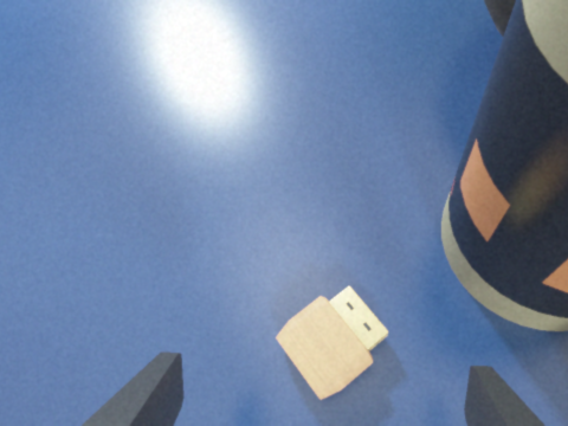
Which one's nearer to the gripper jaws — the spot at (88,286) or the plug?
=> the plug
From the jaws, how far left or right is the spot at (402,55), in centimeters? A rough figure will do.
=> right: 3 centimetres
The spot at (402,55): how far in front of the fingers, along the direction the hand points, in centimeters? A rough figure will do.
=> 12 centimetres
